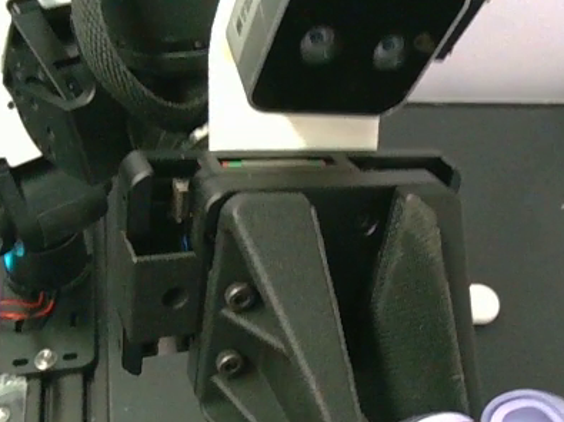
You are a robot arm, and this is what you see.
Which is closer to the camera if you compare the point at column 84, row 324 and the point at column 52, row 211? The point at column 52, row 211
Which is at less depth: the point at column 239, row 104 or the point at column 533, row 340? The point at column 239, row 104
Give me the range from the camera to the point at column 57, row 351. Measure in centimeters. 50.3 cm
which is deeper the point at column 130, row 248 or the point at column 62, row 174 The point at column 62, row 174
